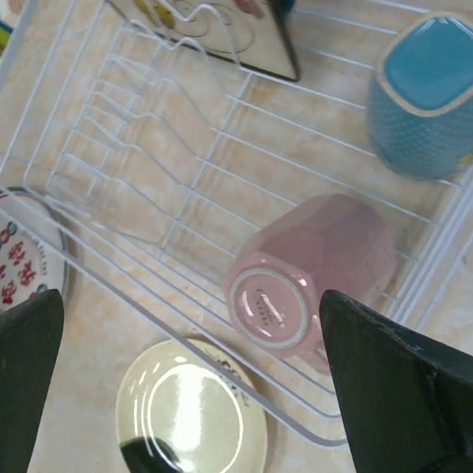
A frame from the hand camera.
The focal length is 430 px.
1. Relative to the gripper, which way, left or right in the camera view, is the blue cup at [439, 79]'s sideways misalignment? Return JSON.
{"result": "right"}
2. Suppose the blue cup at [439, 79] stays put and the pink cup at [323, 250] is blown toward it. Would the pink cup at [323, 250] drift to the right in the photo? Return JSON.
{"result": "yes"}
3. Calling sorted(objects, key=lambda o: o.y) on pixel coordinates with y pointing down, which is last, the blue cup at [439, 79] or the pink cup at [323, 250]? Return JSON.
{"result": "the pink cup"}
